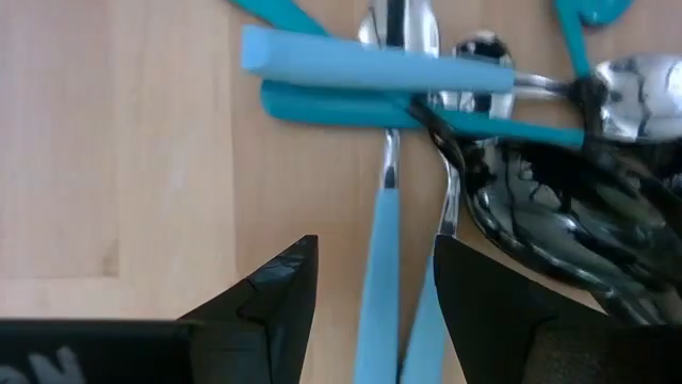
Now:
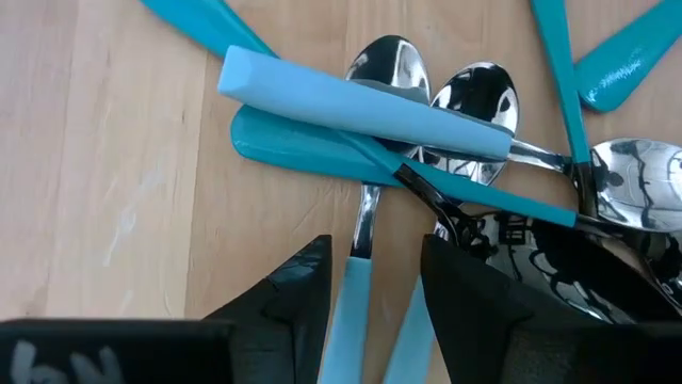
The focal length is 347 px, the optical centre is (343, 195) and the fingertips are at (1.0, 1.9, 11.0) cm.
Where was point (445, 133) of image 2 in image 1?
[452, 79]
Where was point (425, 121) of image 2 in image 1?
[432, 71]
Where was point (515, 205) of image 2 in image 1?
[522, 133]
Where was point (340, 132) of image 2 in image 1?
[356, 89]
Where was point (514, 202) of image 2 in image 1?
[521, 130]
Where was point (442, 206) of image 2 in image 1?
[453, 138]
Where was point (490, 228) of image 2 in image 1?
[491, 157]
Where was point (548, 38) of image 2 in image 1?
out of view
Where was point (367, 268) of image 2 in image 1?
[395, 200]
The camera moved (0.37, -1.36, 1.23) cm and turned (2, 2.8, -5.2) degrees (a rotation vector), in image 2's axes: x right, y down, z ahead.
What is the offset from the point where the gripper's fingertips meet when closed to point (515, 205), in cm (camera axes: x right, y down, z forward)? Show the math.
In image 1: (522, 133)
Lens distortion: small
Corrected for the turn = (522, 133) rotated by (-2, -2.8, 5.2) degrees = (504, 162)
Parallax in y = 162 - 205 = -43 px
Pixels from centre = 162 - 195 = -33 px
Depth = (focal length * move down - pixels from centre * move ahead) / parallax = (347 * (-1.36) - (-33) * 1.23) / (-43) = (-471.92 - (-40.59)) / (-43) = -431.33 / (-43) = 10.0 cm
Right of the camera = (x - centre x) * depth / focal length = (515 - 343) * 10.0 / 347 = 5.0 cm
Down from the camera = (y - centre y) * depth / focal length = (205 - 195) * 10.0 / 347 = 0.3 cm
From the fingertips = (right, down, depth) - fingertips = (5.0, 0.3, 10.0) - (1.0, 1.9, 11.0) = (4.0, -1.6, -1.0) cm
Between the fingers? no
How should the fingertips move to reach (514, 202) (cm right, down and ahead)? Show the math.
In image 1: (521, 130)
Lens distortion: small
Corrected for the turn = (521, 130) rotated by (-2, -2.8, 5.2) degrees = (504, 159)
Parallax in y = 159 - 202 = -43 px
Pixels from centre = 159 - 195 = -36 px
Depth = (focal length * move down - pixels from centre * move ahead) / parallax = (347 * (-1.36) - (-36) * 1.23) / (-43) = (-471.92 - (-44.28)) / (-43) = -427.64 / (-43) = 9.9 cm
Right of the camera = (x - centre x) * depth / focal length = (514 - 343) * 9.9 / 347 = 4.9 cm
Down from the camera = (y - centre y) * depth / focal length = (202 - 195) * 9.9 / 347 = 0.2 cm
From the fingertips = (right, down, depth) - fingertips = (4.9, 0.2, 9.9) - (1.0, 1.9, 11.0) = (3.9, -1.7, -1.1) cm
Between the fingers? no
